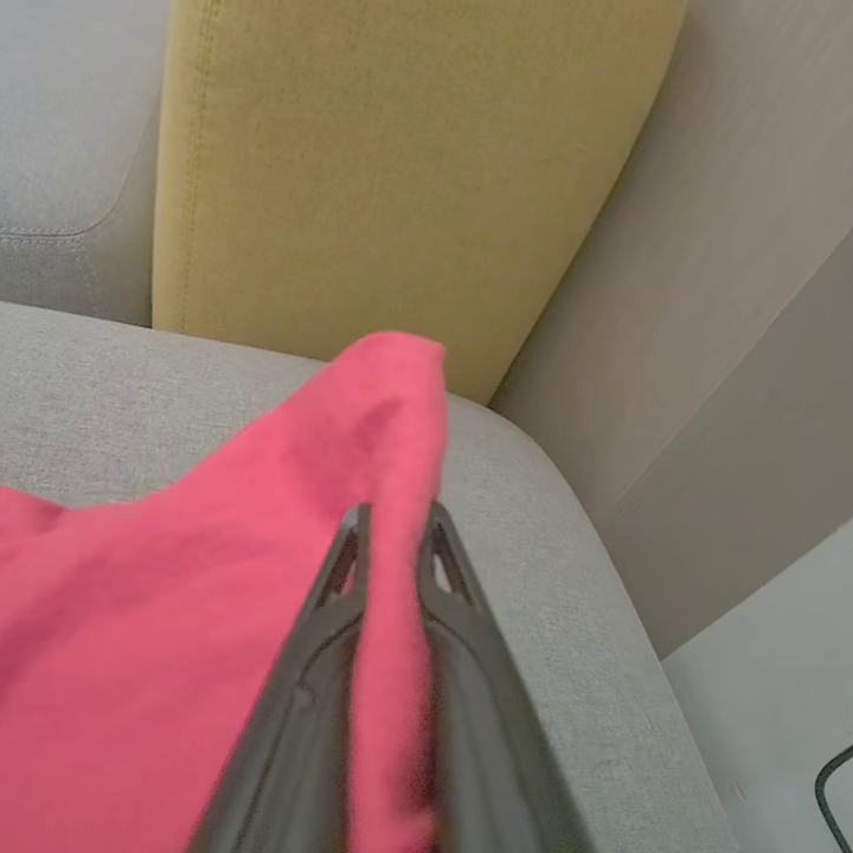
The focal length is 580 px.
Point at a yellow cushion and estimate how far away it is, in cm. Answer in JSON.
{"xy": [401, 132], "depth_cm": 35.3}
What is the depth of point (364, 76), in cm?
33.0
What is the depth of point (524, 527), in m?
0.33
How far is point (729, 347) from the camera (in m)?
0.34
